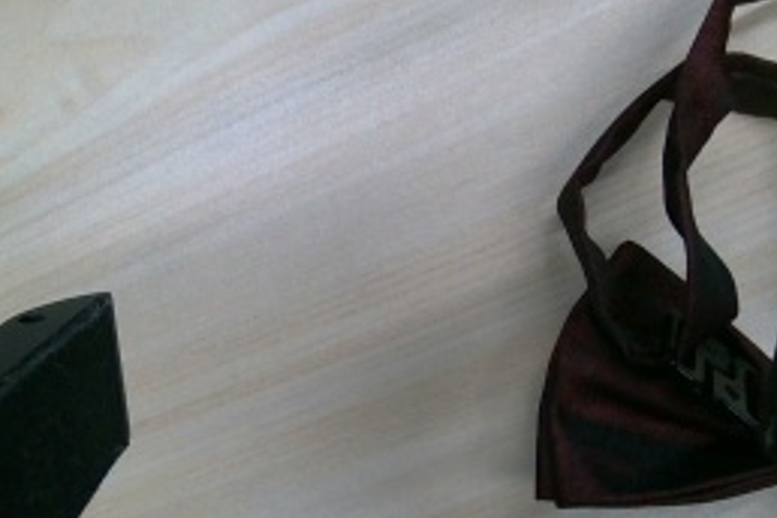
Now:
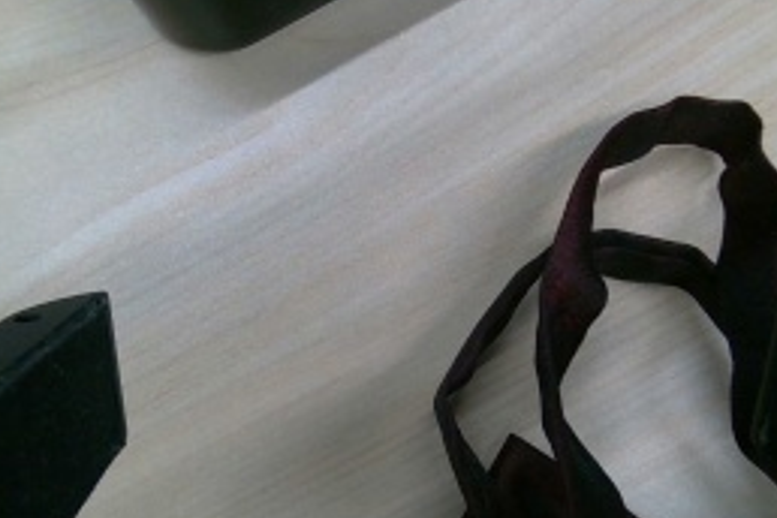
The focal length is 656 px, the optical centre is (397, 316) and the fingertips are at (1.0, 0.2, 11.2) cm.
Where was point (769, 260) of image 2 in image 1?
out of view
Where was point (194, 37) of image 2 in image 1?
out of view
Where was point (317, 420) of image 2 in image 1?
[446, 216]
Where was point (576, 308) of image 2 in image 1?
[709, 102]
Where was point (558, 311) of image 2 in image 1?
[693, 103]
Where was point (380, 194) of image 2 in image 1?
[522, 18]
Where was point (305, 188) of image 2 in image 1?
[454, 8]
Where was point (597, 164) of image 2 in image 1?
out of view
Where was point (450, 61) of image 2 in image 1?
out of view
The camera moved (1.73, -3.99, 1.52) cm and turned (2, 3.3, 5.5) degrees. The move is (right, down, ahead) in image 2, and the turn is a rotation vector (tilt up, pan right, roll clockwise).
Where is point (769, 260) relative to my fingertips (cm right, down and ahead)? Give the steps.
Match in image 1: out of view, so can't triangulate
Depth by eye ≈ 12.5 cm
Right of the camera = (x − centre x) × depth / focal length = (769 − 397) × 12.5 / 656 = 7.1 cm
Down from the camera = (y − centre y) × depth / focal length = (260 − 316) × 12.5 / 656 = -1.1 cm
Offset = (right, down, depth) − fingertips = (7.1, -1.1, 12.5) − (1.0, 0.2, 11.2) = (6.1, -1.3, 1.3) cm
Between the fingers? no
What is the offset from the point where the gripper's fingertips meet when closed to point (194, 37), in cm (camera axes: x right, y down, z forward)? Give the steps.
Match in image 1: out of view, so can't triangulate
Depth by eye ≈ 13.7 cm
Right of the camera = (x − centre x) × depth / focal length = (194 − 397) × 13.7 / 656 = -4.2 cm
Down from the camera = (y − centre y) × depth / focal length = (37 − 316) × 13.7 / 656 = -5.8 cm
Offset = (right, down, depth) − fingertips = (-4.2, -5.8, 13.7) − (1.0, 0.2, 11.2) = (-5.2, -6.0, 2.5) cm
Between the fingers? no
